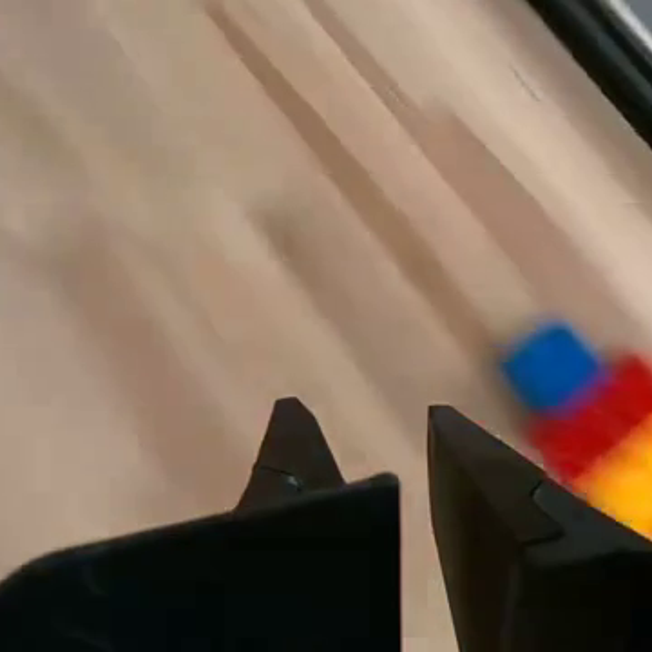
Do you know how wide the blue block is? 3.6 cm
